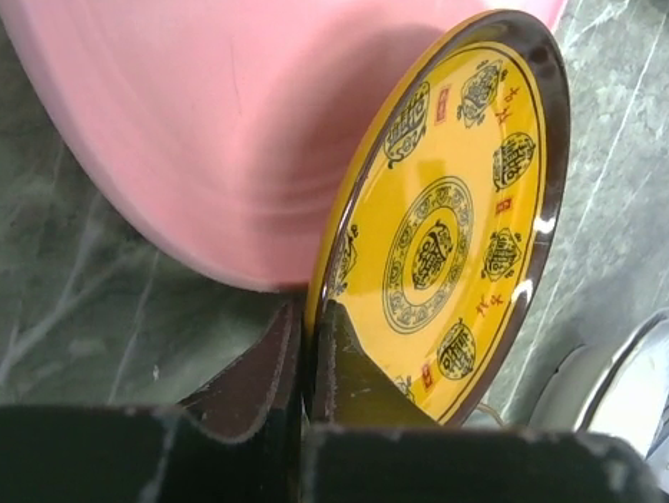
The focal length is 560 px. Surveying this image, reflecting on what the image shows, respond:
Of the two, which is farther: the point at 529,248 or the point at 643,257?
the point at 643,257

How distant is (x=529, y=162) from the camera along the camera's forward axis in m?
0.214

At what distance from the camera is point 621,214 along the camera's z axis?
38.5cm

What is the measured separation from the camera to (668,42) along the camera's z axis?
0.360m

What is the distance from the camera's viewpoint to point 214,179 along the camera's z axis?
131 mm

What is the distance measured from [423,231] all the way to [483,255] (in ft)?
0.166

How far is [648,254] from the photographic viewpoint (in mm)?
457

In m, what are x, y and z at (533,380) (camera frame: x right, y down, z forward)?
(0.128, 0.083, 0.358)

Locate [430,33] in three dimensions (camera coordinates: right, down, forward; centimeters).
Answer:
(3.0, -6.9, 17.5)

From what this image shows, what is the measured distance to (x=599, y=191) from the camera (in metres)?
0.348

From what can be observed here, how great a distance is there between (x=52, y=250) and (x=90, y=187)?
0.017m

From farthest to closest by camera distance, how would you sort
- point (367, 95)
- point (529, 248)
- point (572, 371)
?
point (572, 371)
point (529, 248)
point (367, 95)

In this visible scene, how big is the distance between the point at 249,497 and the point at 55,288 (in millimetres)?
102

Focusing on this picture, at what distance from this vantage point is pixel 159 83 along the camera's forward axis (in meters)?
0.115

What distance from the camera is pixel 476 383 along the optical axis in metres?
0.227

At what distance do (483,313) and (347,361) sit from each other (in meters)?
0.141

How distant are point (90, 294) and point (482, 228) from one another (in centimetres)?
14.0

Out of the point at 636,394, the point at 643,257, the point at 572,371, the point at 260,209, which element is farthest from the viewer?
the point at 643,257

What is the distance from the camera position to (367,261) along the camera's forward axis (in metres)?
0.160

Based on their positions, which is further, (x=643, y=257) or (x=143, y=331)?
(x=643, y=257)

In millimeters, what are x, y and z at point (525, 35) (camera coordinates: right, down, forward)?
(58, -65, 167)

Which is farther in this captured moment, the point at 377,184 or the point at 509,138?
the point at 509,138
